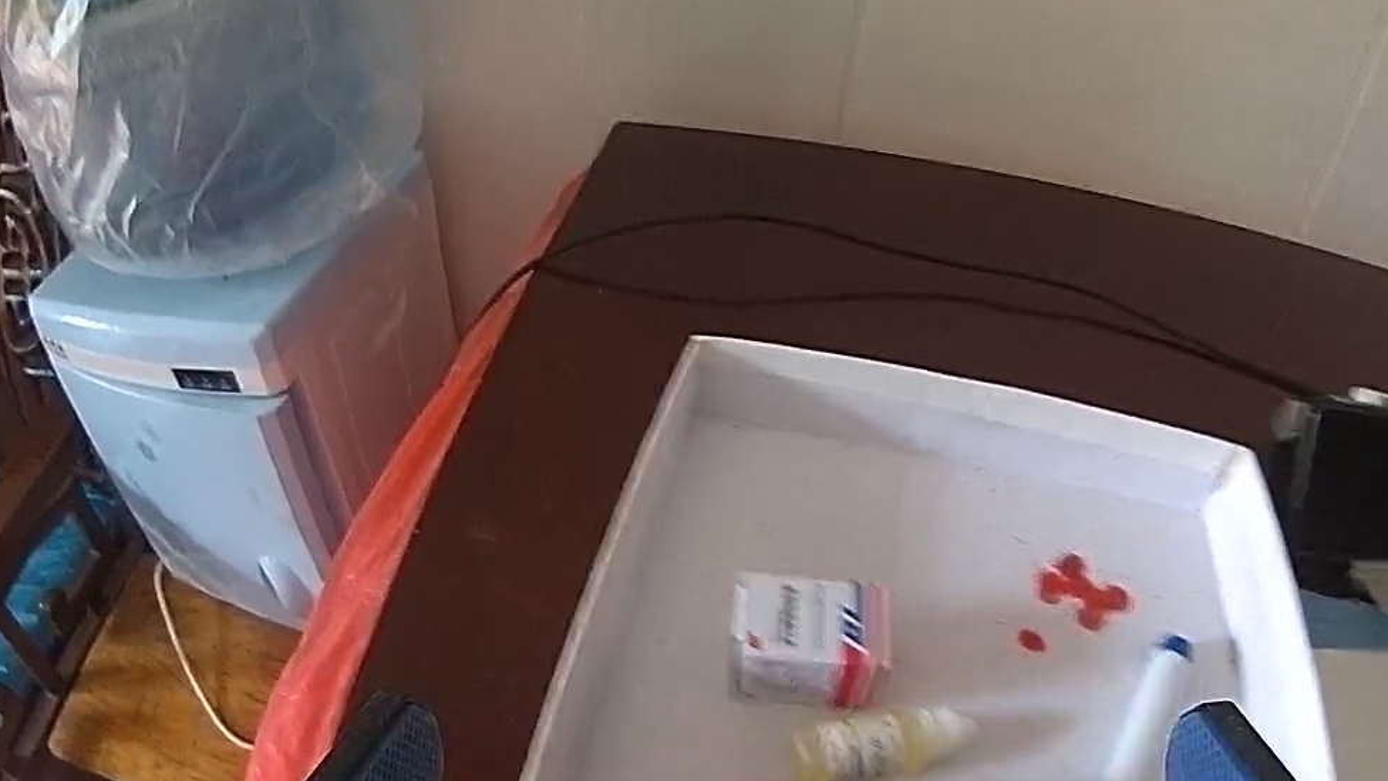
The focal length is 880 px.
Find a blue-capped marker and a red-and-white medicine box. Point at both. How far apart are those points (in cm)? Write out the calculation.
Blue-capped marker: pixel (1118, 778), depth ~ 27.0 cm
Red-and-white medicine box: pixel (808, 636), depth ~ 27.1 cm
Gap in the image plane ~ 11.7 cm
Depth gap = 27.1 - 27.0 = 0.1 cm
Total distance = sqrt(gap in the image plane**2 + depth gap**2) = sqrt(11.7**2 + 0.1**2) = 11.7 cm
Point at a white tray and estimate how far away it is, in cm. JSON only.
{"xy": [585, 679], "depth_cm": 26.1}
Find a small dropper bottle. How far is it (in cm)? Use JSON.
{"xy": [878, 744], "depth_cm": 26.6}
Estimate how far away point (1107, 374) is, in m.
0.440
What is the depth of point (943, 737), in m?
0.276
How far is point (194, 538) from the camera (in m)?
0.588
